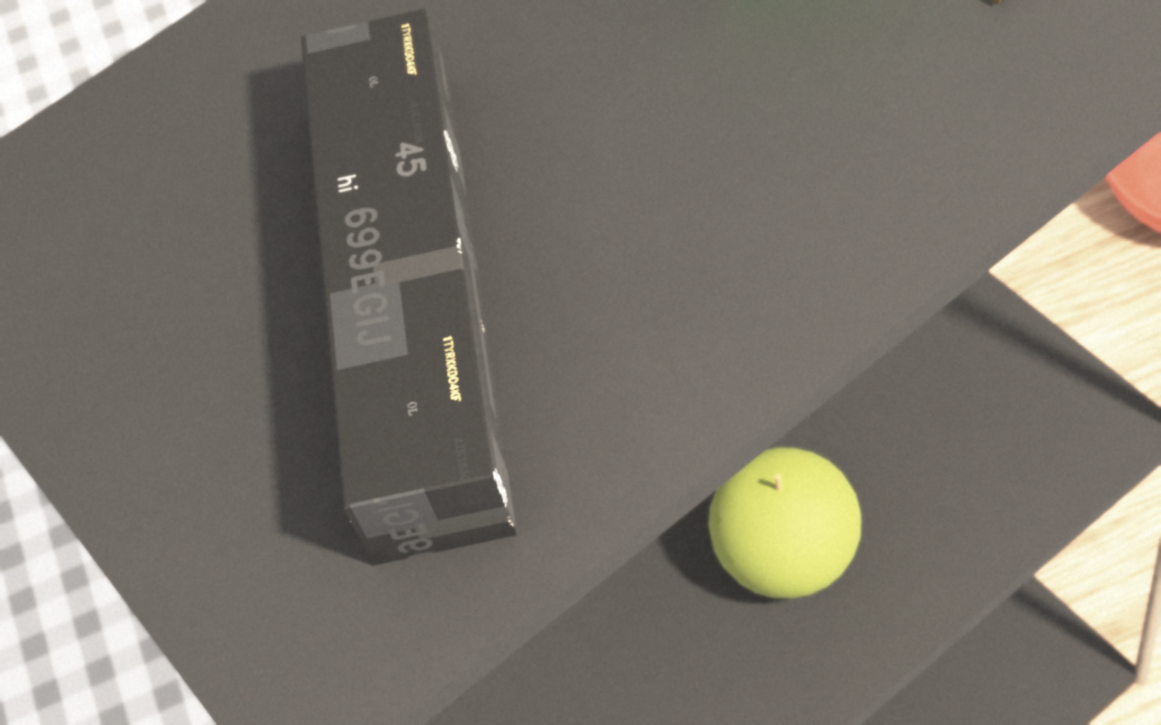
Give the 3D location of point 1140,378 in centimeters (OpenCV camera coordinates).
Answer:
(33.9, 1.0, 115.8)

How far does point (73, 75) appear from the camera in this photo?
2351 millimetres

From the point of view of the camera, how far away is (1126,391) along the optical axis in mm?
850

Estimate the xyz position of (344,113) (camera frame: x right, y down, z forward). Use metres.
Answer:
(-0.076, -0.080, 0.617)

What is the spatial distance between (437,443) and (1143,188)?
2.639ft

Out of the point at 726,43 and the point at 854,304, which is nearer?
the point at 854,304

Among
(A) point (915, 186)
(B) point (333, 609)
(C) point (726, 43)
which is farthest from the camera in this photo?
(C) point (726, 43)

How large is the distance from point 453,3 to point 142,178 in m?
0.13

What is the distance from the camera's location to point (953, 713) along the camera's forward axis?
105.1 cm

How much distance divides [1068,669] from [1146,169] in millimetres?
358

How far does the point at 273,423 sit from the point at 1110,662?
0.61 metres

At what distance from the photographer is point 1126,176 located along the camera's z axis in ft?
4.01

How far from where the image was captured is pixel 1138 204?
3.839 ft

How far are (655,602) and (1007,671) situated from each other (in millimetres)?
313

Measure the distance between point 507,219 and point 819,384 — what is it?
122 mm

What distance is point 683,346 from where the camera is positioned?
1.938 feet

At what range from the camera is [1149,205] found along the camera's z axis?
3.997 feet

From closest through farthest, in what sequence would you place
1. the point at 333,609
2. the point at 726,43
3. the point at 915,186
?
the point at 333,609, the point at 915,186, the point at 726,43

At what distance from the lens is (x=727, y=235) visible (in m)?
0.61

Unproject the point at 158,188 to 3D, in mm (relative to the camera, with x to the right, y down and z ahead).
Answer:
(-146, -60, 661)

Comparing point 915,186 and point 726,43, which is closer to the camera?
point 915,186

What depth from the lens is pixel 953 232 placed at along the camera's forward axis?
598 mm
